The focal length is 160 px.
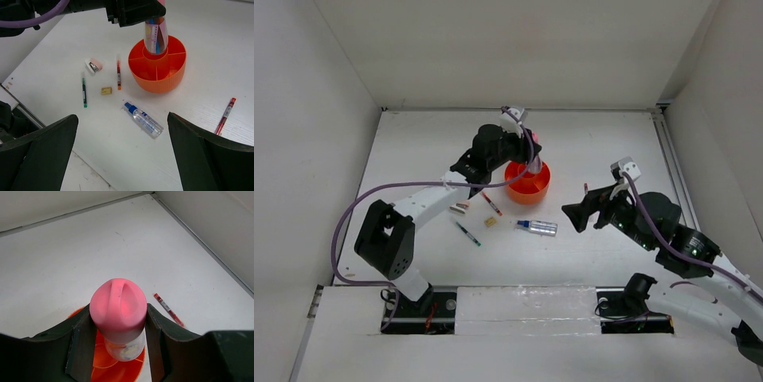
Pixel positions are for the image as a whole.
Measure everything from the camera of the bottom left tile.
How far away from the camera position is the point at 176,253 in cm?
52.5

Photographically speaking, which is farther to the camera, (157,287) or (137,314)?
(157,287)

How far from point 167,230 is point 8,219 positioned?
480 millimetres

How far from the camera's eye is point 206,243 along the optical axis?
24.73 inches

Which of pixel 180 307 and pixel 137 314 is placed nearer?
pixel 137 314

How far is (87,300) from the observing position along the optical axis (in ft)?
1.220

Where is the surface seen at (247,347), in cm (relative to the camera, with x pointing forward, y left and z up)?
(3.2, -2.5, -1.2)

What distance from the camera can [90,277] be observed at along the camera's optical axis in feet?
1.315

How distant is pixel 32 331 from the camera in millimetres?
313

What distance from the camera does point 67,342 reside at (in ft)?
0.238

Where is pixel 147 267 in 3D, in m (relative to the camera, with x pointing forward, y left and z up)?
(0.464, -0.059, 0.062)

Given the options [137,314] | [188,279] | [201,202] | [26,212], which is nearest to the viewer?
[137,314]

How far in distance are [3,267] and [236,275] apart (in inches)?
29.14

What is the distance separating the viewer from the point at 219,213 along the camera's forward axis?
55.2cm

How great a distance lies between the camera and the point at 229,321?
46.0cm

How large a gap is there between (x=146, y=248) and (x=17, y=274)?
1.174ft

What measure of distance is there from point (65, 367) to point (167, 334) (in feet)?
0.160
